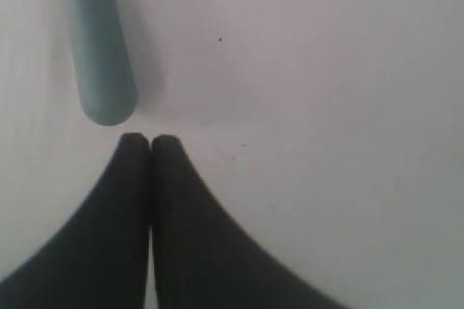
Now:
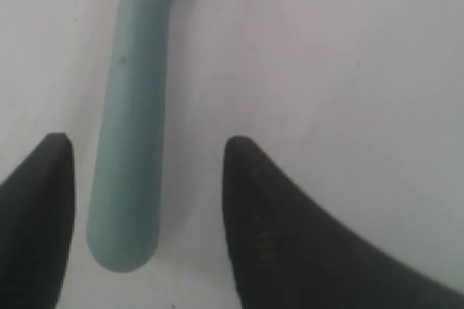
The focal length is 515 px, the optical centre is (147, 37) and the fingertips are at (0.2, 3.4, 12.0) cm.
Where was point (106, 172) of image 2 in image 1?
[79, 52]
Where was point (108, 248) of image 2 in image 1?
[98, 108]
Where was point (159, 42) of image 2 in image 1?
out of view
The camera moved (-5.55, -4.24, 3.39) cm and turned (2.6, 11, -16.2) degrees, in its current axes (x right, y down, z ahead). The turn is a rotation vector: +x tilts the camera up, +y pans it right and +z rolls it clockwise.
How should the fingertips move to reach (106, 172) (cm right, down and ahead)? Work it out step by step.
Same point in image 1: (79, 52)
Lens distortion: small
Corrected for the turn = (79, 52) rotated by (-2.6, -11, 16.2) degrees = (-29, 42)
Shift in x = -29 - 106 = -135 px
Pixels from centre = -29 - 147 = -176 px
Depth = (focal length · move right - pixels from centre · move ahead) / shift = (515 · (-5.55) - (-176) · 3.39) / (-135) = (-2858.25 - (-596.64)) / (-135) = -2261.61 / (-135) = 16.8 cm
Right of the camera = (x - centre x) · depth / focal length = (106 - 147) · 16.8 / 515 = -1.3 cm
Down from the camera = (y - centre y) · depth / focal length = (172 - 37) · 16.8 / 515 = 4.4 cm
Offset = (right, down, depth) - fingertips = (-1.3, 4.4, 16.8) - (0.2, 3.4, 12.0) = (-1.5, 1.0, 4.8) cm
Between the fingers? no
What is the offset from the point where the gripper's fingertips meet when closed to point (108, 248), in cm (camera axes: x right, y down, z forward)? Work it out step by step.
Same point in image 1: (98, 108)
Lens distortion: small
Corrected for the turn = (98, 108) rotated by (-2.6, -11, 16.2) degrees = (-27, 103)
Shift in y = 103 - 248 = -145 px
Pixels from centre = 103 - 37 = 66 px
Depth = (focal length · move down - pixels from centre · move ahead) / shift = (515 · (-4.24) - 66 · 3.39) / (-145) = (-2183.6 - 223.74) / (-145) = -2407.34 / (-145) = 16.6 cm
Right of the camera = (x - centre x) · depth / focal length = (108 - 147) · 16.6 / 515 = -1.3 cm
Down from the camera = (y - centre y) · depth / focal length = (248 - 37) · 16.6 / 515 = 6.8 cm
Offset = (right, down, depth) - fingertips = (-1.3, 6.8, 16.6) - (0.2, 3.4, 12.0) = (-1.5, 3.4, 4.6) cm
Between the fingers? no
